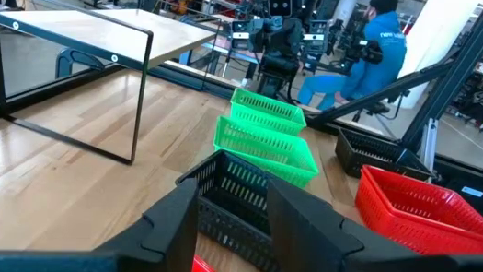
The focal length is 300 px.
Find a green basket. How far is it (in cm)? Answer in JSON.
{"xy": [277, 151], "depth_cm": 50.8}
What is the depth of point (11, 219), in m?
0.28
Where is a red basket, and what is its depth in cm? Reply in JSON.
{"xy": [397, 217], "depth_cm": 36.0}
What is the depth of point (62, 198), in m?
0.32
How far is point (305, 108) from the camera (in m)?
0.81
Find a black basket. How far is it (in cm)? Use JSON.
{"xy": [232, 181], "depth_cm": 40.6}
